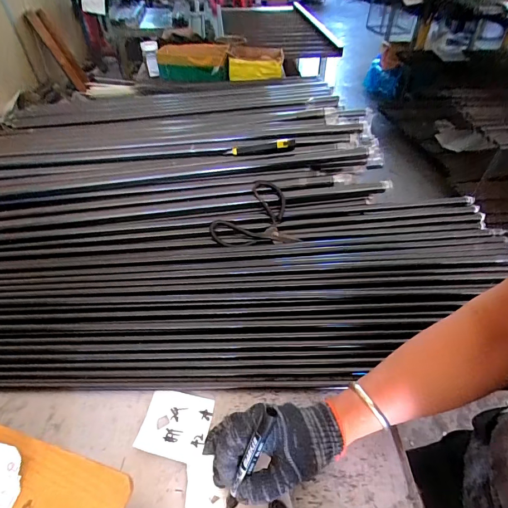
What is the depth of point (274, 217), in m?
0.63
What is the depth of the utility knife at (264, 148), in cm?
71.9
